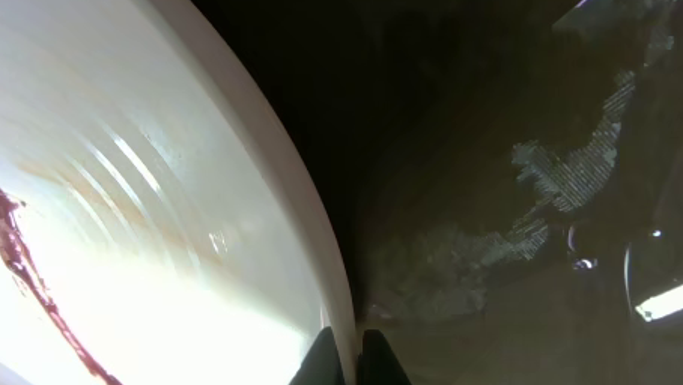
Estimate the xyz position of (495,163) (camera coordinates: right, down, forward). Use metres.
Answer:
(0.027, -0.005, 0.086)

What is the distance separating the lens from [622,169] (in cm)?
8.0

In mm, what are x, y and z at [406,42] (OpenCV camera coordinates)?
(11, -25, 80)

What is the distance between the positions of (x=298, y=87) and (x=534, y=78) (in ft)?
0.135

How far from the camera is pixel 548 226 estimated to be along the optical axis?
0.293 ft

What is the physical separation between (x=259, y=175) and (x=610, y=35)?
0.066m

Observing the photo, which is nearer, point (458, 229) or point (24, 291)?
point (458, 229)

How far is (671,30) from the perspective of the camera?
0.067m

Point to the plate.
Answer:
[100,206]

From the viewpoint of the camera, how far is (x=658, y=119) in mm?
74

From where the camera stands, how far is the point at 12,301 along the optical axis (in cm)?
15.0

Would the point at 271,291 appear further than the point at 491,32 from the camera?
Yes

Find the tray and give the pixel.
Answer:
[552, 131]

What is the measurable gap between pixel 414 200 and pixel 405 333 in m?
0.037

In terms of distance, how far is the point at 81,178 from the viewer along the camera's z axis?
4.52 inches

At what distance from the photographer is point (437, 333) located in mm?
112

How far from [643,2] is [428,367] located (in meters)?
0.089

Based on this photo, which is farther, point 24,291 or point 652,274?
point 24,291

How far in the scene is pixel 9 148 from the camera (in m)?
0.118
